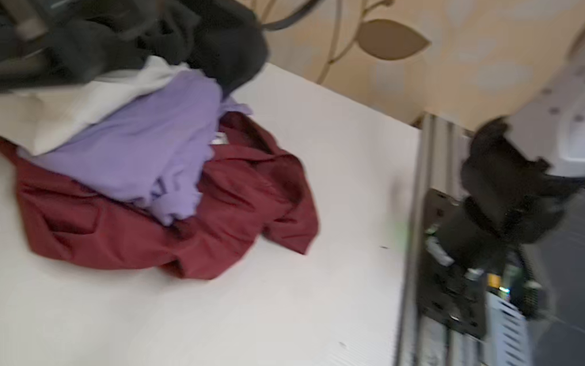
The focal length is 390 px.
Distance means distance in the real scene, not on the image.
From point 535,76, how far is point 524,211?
35.3 centimetres

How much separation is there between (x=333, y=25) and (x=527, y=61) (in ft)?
0.95

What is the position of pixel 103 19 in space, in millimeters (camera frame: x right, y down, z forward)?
(-78, -63, 151)

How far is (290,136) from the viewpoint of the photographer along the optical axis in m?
0.57

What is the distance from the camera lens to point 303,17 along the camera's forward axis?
2.395 feet

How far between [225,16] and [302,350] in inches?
15.09

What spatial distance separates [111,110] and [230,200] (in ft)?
0.48

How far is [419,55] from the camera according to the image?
2.356 feet

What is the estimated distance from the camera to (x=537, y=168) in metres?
0.40

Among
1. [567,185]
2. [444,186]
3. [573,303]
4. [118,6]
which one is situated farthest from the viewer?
[444,186]

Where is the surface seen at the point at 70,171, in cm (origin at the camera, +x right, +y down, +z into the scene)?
(-21.0, -1.2, 33.2)

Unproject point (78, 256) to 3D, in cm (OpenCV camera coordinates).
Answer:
(-19.0, 6.0, 30.7)

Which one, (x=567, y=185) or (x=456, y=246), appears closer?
(x=567, y=185)

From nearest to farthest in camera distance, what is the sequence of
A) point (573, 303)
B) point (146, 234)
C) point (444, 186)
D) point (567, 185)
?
point (146, 234) < point (567, 185) < point (573, 303) < point (444, 186)

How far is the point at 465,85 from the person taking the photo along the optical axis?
726 millimetres

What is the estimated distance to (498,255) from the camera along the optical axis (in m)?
0.47

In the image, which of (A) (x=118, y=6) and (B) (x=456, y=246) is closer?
(A) (x=118, y=6)

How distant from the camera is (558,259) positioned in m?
0.58

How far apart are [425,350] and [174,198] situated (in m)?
0.28

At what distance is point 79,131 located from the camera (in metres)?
0.34

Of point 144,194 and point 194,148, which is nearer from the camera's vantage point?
point 144,194

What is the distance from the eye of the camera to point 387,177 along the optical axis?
58.1cm

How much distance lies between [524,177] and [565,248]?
25.5 centimetres
